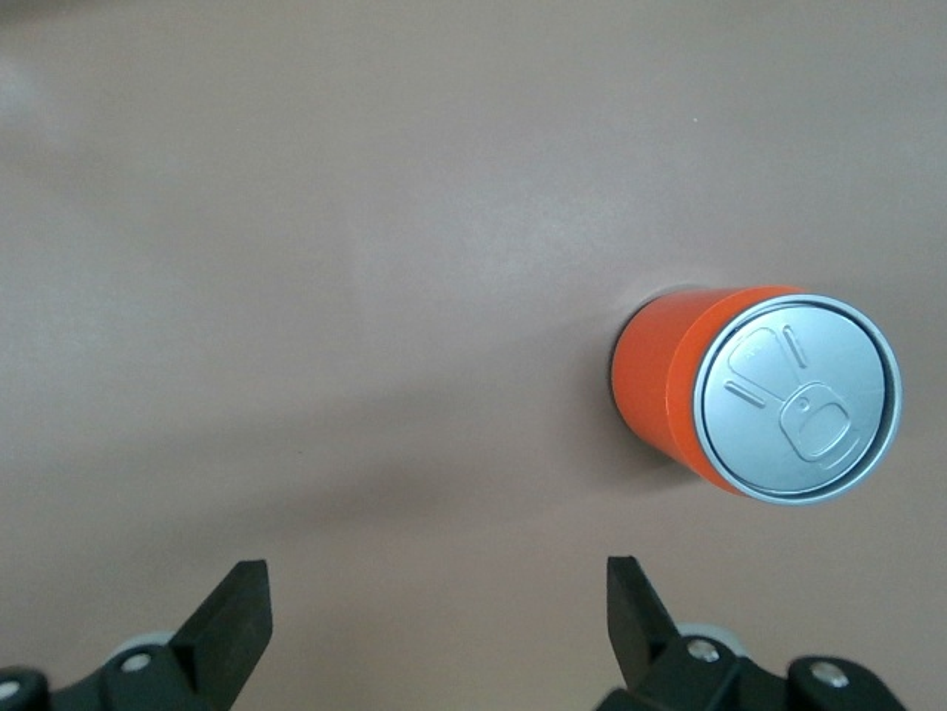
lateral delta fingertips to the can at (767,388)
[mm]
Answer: 238 millimetres right
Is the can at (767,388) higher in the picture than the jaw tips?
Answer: yes
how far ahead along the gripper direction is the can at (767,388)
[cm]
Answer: 27.8 centimetres
